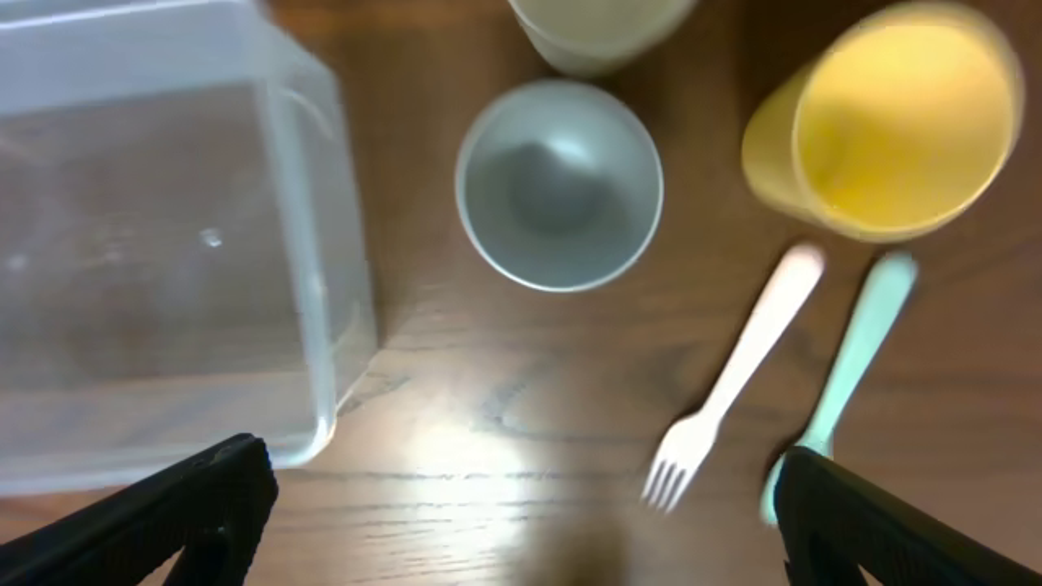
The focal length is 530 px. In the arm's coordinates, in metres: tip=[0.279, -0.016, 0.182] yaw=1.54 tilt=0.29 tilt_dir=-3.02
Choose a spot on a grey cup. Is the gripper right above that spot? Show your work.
Grey cup: at (559, 184)
Spot straight below the gripper: (533, 305)
Offset right in the image ≈ 0.012 m
Offset up in the image ≈ 0.064 m
Image right, in the arm's axes = (cos(yaw), sin(yaw)) = (cos(1.54), sin(1.54)) = (0.031, 1.000)
Image up, in the arm's axes = (-sin(yaw), cos(yaw)) = (-1.000, 0.031)
Move = offset right × image right + offset up × image up = 0.012 × (0.031, 1.000) + 0.064 × (-1.000, 0.031) = (-0.064, 0.014) m
New position = tip + move = (0.279, -0.016) + (-0.064, 0.014) = (0.215, -0.002) m
Length of the move = √((-0.064)² + 0.014²) = 0.066 m
Lined up (within 0.02 m)? 0.066 ≥ 0.02, so no
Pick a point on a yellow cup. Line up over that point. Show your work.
Yellow cup: at (881, 121)
Spot straight below the gripper: (533, 305)
Offset right in the image ≈ 0.153 m
Offset up in the image ≈ 0.091 m
Image right, in the arm's axes = (cos(yaw), sin(yaw)) = (cos(1.54), sin(1.54)) = (0.031, 1.000)
Image up, in the arm's axes = (-sin(yaw), cos(yaw)) = (-1.000, 0.031)
Move = offset right × image right + offset up × image up = 0.153 × (0.031, 1.000) + 0.091 × (-1.000, 0.031) = (-0.086, 0.156) m
New position = tip + move = (0.279, -0.016) + (-0.086, 0.156) = (0.193, 0.140) m
Length of the move = √((-0.086)² + 0.156²) = 0.178 m
Already lined up (within 0.02 m)? 0.178 ≥ 0.02, so no
